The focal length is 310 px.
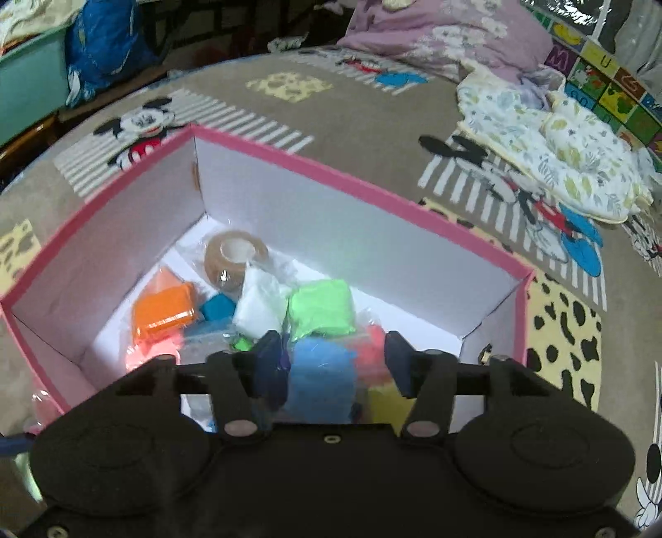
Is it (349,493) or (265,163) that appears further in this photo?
(265,163)

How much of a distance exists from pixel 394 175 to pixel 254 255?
0.782 feet

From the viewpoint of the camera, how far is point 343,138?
430mm

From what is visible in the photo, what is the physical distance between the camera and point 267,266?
0.238m

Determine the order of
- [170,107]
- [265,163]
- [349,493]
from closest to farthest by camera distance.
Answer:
[349,493]
[265,163]
[170,107]

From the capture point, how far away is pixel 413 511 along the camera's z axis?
0.034 m

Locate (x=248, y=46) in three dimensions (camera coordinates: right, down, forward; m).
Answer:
(-0.505, -1.314, 1.432)

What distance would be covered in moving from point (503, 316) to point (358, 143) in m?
0.331

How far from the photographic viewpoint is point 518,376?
0.072m

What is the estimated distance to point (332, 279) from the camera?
0.881ft

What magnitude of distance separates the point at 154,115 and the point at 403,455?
1.862 ft

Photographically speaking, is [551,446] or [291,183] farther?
[291,183]

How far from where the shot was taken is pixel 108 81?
27.23 inches

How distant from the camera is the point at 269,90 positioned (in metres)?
0.511

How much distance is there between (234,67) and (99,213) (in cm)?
61.6

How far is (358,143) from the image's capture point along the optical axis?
1.401ft

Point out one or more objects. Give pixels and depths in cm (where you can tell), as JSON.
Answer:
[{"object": "blue clay bag", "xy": [321, 372]}, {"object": "leafy cloth", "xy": [554, 145], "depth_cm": 51.7}, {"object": "tape roll", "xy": [234, 256], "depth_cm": 22.8}]

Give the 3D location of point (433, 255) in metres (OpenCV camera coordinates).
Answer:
(0.069, -0.008, 0.202)
